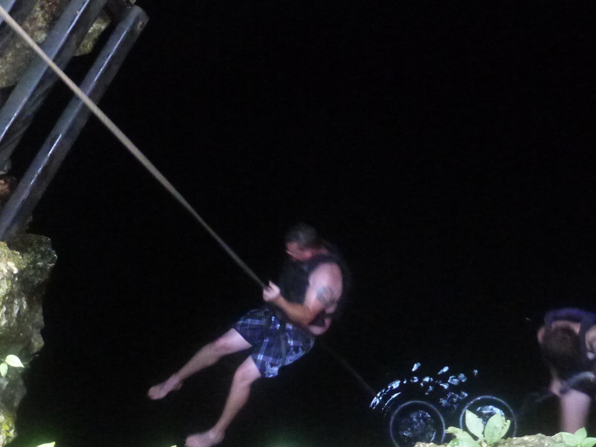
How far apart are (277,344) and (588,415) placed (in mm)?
1716

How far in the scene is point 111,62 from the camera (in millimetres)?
4106

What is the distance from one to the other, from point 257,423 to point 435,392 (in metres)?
1.03

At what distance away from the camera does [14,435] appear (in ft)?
10.3

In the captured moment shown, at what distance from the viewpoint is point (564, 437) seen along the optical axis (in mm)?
2538

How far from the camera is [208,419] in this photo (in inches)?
168

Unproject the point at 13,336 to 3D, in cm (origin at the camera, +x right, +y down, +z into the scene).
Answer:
(-130, 51, 331)

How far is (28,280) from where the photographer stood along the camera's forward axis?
3.97m

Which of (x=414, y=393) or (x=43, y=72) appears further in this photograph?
(x=414, y=393)

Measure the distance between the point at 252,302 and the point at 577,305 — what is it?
1872mm

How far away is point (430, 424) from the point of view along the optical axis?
4.18 metres

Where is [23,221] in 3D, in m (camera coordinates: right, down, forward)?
(-1.50, -0.02, 3.88)

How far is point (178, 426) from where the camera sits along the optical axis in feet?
13.8

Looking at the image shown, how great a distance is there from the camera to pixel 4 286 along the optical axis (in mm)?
2911

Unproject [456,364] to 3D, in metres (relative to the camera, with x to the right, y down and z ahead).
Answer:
(0.89, 0.79, 4.16)

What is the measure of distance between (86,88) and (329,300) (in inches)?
72.1

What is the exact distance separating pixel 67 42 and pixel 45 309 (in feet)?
5.10

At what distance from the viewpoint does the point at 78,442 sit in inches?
154

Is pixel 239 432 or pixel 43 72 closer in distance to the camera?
pixel 43 72

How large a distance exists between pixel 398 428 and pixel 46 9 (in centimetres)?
305
